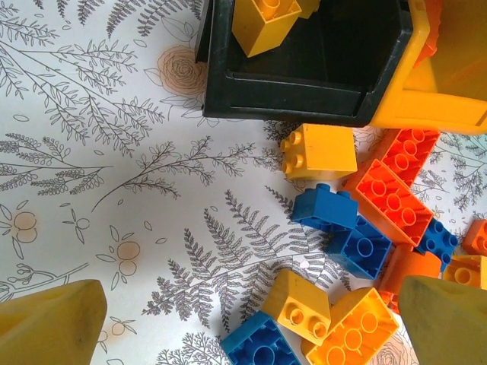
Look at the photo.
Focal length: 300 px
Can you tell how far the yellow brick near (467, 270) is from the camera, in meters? 0.225m.
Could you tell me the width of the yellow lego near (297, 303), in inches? 1.5in.
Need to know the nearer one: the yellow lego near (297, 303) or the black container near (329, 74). The yellow lego.
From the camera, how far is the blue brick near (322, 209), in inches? 7.3in.
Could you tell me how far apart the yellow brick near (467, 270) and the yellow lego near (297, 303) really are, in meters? 0.151m.
